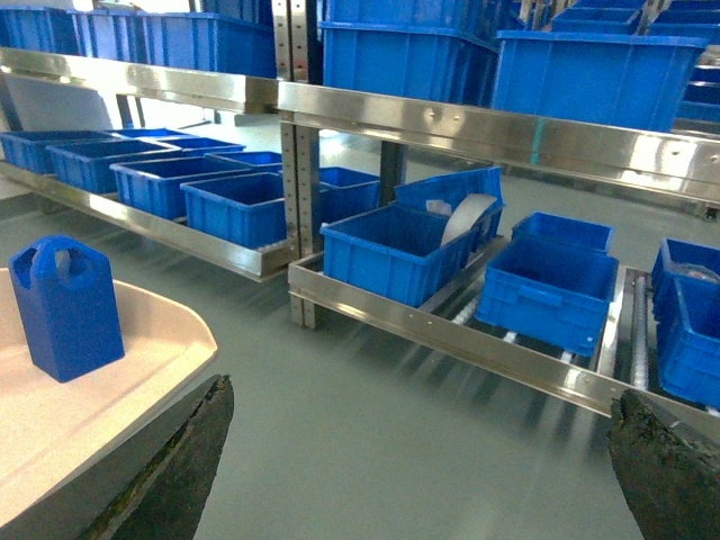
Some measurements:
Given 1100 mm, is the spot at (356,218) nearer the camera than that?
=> No.
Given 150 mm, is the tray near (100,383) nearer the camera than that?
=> No.
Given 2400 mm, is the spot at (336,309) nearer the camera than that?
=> Yes.
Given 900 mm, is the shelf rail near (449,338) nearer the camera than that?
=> No.
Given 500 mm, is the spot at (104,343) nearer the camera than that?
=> Yes.
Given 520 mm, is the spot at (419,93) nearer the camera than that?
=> No.
